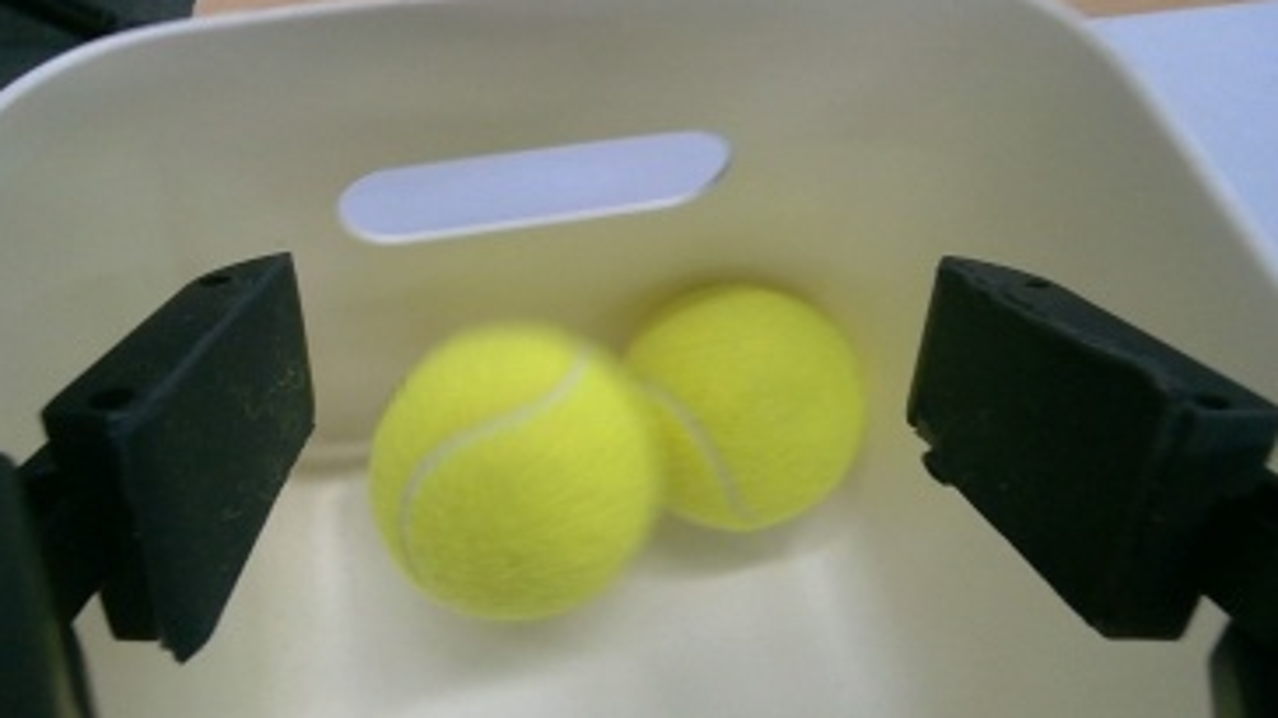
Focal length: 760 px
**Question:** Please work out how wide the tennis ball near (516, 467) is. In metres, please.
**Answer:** 0.070 metres

